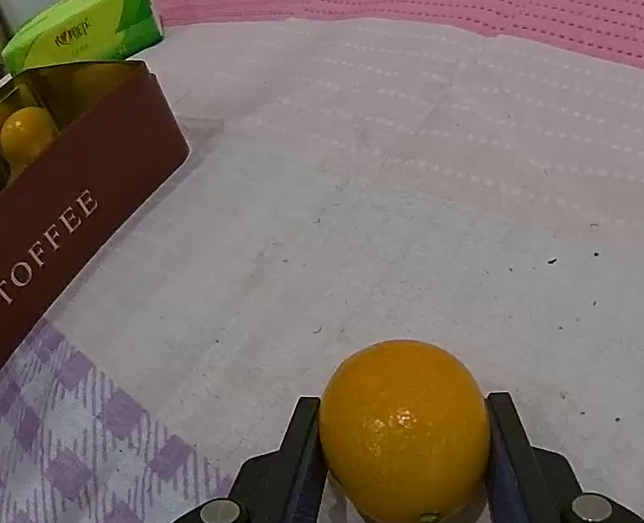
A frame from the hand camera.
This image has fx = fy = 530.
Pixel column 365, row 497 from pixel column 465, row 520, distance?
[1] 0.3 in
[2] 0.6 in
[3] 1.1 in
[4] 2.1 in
3
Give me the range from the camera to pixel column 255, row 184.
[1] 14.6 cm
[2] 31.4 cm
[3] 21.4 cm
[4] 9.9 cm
3
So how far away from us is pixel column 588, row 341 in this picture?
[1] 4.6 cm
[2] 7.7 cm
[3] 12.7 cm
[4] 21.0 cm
3
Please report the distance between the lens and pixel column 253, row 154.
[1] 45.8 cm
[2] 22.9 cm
2
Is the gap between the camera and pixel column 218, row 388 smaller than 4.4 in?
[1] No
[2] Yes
1
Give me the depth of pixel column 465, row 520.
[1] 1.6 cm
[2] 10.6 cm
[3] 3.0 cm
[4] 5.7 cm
2
